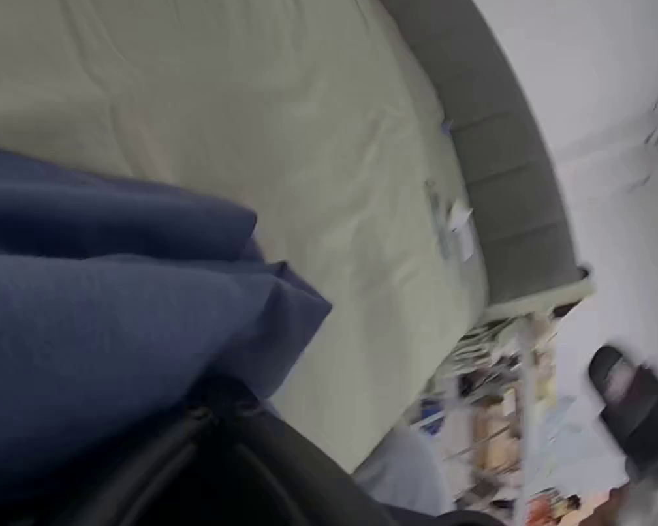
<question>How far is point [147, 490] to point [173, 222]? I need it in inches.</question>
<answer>3.0</answer>
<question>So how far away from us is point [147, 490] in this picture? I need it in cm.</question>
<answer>6.0</answer>
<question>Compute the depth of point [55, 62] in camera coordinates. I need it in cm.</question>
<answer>7.8</answer>
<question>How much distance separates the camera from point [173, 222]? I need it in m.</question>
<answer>0.105</answer>
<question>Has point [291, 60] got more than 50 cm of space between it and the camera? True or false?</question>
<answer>False</answer>
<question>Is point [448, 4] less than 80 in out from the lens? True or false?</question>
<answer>True</answer>
